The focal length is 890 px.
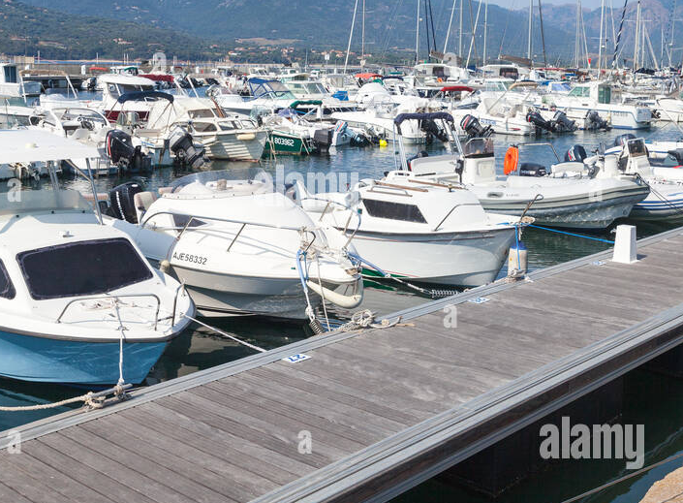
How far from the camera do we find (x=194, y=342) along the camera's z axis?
14784 mm

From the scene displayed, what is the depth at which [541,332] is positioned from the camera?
448 inches

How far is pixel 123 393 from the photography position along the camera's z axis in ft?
29.1

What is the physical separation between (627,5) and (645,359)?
229 feet

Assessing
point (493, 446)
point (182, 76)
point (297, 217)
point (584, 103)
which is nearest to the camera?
point (493, 446)

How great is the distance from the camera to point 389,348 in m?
10.6

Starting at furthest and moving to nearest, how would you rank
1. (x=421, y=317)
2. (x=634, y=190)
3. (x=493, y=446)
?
(x=634, y=190), (x=421, y=317), (x=493, y=446)

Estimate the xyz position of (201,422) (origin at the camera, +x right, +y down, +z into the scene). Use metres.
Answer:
(-1.32, 1.61, 8.35)

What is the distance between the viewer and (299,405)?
878cm

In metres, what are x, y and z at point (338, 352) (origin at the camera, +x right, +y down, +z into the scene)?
(-0.04, 1.18, 10.46)

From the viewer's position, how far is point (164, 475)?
722 cm

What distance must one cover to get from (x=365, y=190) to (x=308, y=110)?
34650mm

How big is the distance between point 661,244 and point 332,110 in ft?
117

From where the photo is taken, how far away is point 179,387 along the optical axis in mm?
9215

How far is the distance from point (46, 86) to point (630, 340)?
68.9 metres

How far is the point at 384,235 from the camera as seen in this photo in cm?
1737

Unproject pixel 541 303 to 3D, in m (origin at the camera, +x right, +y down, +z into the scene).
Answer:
(2.84, 0.74, 12.78)

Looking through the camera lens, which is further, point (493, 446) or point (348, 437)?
point (493, 446)

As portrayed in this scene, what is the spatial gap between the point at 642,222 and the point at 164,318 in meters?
17.6

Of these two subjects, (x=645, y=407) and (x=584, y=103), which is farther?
(x=584, y=103)

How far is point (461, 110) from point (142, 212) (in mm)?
34235

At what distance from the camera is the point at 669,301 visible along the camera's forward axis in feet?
42.4

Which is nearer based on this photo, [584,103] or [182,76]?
[584,103]
